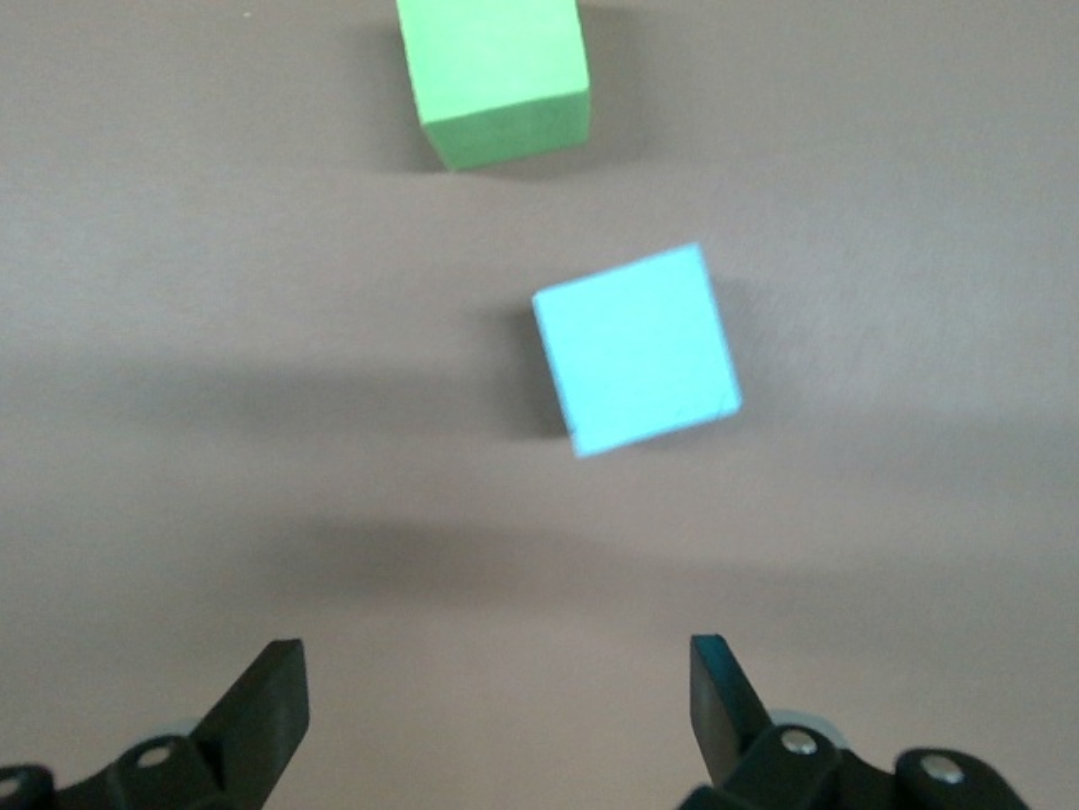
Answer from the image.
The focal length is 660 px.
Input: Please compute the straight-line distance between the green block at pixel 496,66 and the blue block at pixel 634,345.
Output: 0.101 meters
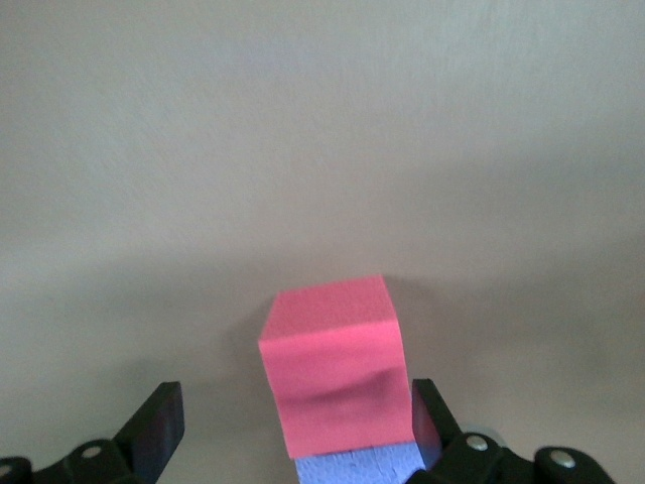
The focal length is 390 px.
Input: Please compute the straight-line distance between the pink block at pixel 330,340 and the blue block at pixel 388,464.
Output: 0.066 meters
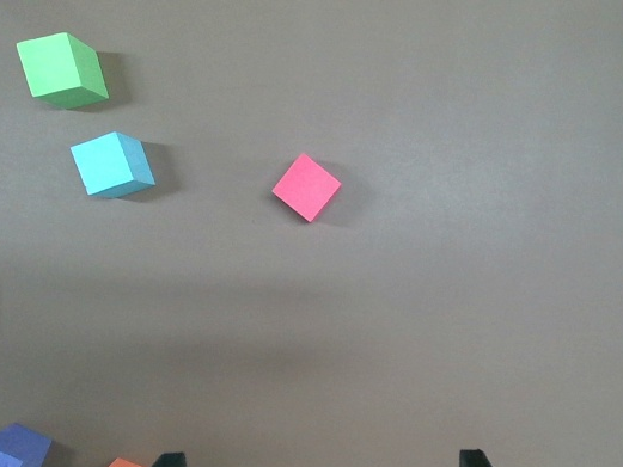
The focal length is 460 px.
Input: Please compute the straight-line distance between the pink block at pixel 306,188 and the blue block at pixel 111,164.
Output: 0.232 meters
